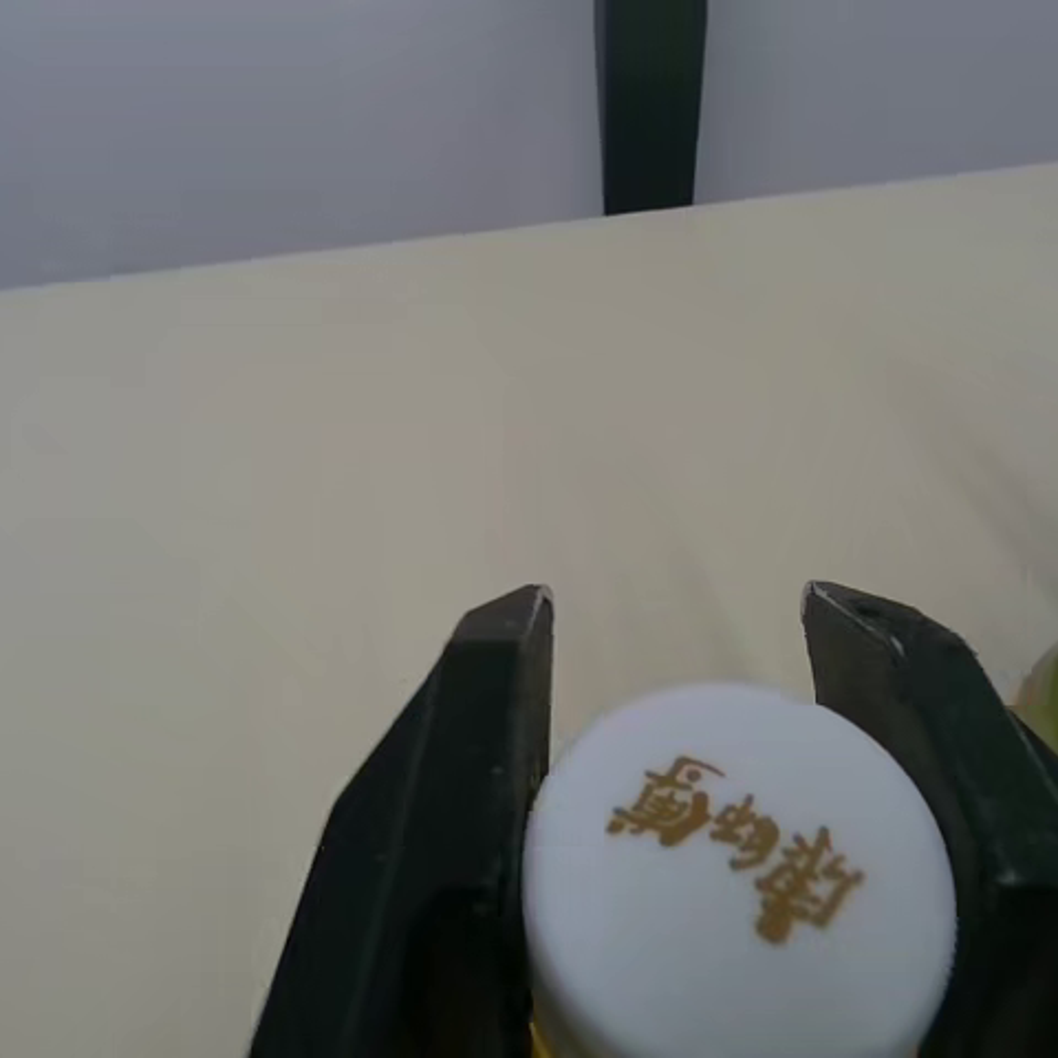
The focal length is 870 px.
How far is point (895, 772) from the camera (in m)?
0.068
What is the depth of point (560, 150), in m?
0.609
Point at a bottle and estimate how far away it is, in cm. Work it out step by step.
Position in the image: (739, 891)
Opposite edges: (523, 871), (948, 871)
Apparent size = 948 - 523 = 425 px
Physical size: about 3.1 cm
Depth = focal length * physical size / apparent size = 870 * 3.1 / 425 = 6.3 cm
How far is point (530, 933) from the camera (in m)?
0.062
